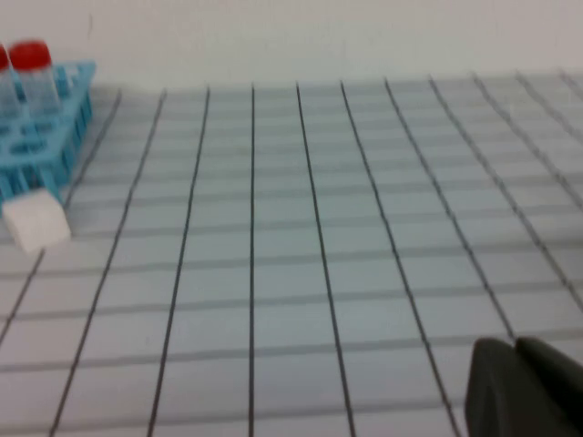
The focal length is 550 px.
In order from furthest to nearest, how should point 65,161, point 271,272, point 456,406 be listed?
point 65,161 → point 271,272 → point 456,406

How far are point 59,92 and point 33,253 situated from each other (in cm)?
17.7

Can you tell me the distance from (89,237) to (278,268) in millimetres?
129

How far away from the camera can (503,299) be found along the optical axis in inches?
12.33

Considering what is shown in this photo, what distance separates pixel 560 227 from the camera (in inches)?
14.35

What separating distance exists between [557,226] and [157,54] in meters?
0.383

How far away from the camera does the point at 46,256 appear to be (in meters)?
0.351

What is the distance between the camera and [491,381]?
0.096 metres

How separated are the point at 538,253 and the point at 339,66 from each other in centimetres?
28.6

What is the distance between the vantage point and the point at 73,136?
0.445 metres

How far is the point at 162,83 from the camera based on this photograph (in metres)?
0.548

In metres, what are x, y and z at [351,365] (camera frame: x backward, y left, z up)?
(-0.278, -0.034, -0.071)

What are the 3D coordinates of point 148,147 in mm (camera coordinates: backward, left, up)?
(-458, 113, 65)

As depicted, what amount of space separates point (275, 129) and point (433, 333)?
0.250 meters

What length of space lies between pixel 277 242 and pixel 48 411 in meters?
0.162

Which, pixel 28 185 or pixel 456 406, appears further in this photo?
pixel 28 185

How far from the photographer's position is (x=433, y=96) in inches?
20.67

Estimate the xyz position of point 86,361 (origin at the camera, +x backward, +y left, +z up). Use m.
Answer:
(-0.284, 0.101, -0.070)

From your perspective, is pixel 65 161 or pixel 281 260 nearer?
pixel 281 260

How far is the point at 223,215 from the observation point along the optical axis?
0.381 metres

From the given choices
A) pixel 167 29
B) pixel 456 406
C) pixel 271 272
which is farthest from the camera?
pixel 167 29

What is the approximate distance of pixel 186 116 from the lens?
50.3 cm

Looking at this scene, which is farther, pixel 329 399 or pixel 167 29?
pixel 167 29
